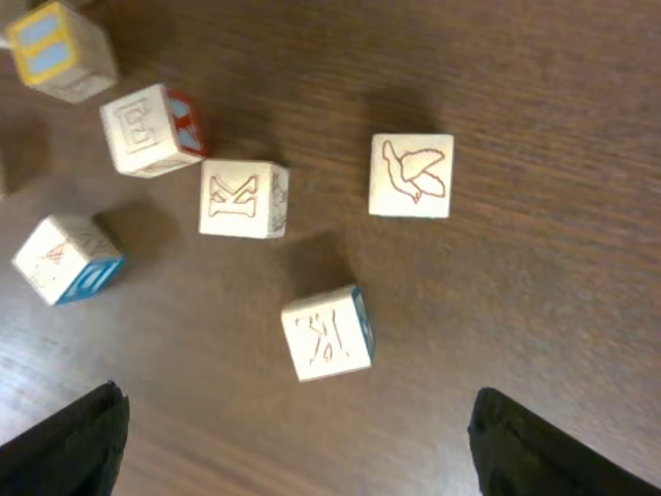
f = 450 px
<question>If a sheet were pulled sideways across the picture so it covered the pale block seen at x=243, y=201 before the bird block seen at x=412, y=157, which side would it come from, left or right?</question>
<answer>Left</answer>
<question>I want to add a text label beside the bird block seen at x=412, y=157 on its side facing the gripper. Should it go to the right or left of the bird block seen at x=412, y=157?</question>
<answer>Left</answer>
